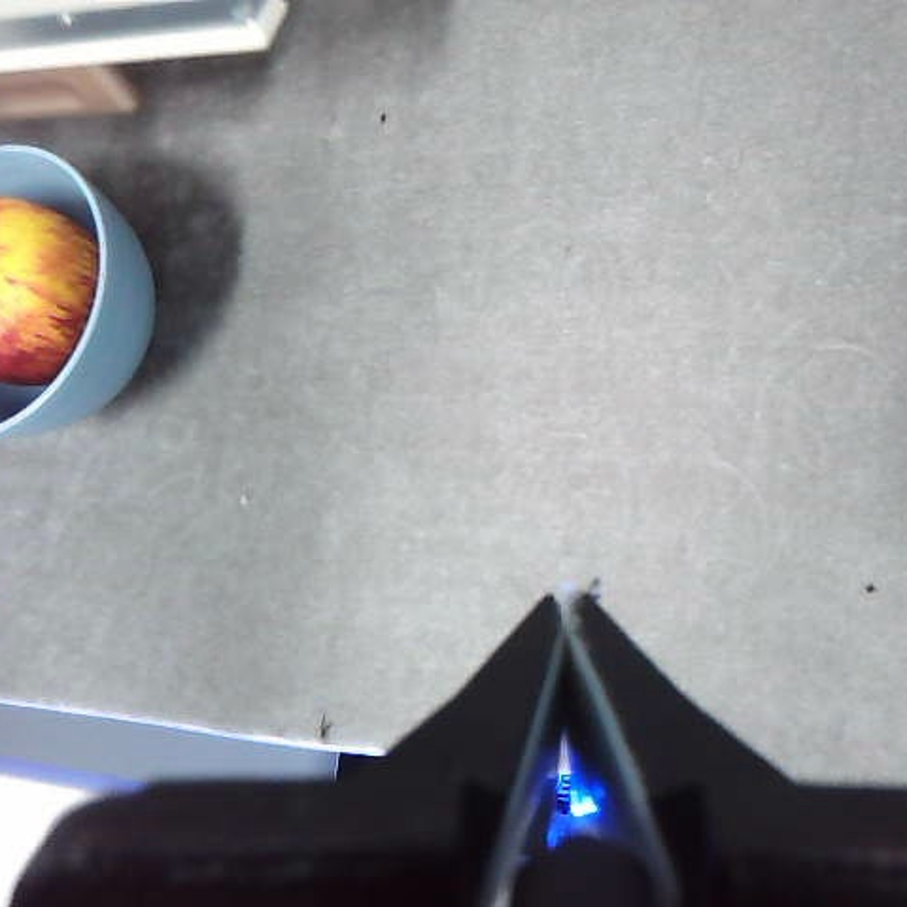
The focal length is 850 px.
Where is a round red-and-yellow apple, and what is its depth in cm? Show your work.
Location: (23, 263)
Edges: (24, 201), (24, 382)
Apparent size = 382 - 201 = 181 px
Physical size ≈ 7.1 cm
Distance from the camera = focal length × physical size / apparent size = 850 × 7.1 / 181 = 33.3 cm
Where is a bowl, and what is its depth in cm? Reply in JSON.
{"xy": [19, 171], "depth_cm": 34.9}
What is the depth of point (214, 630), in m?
0.35
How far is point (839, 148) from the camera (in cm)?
31.0
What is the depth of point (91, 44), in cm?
33.5
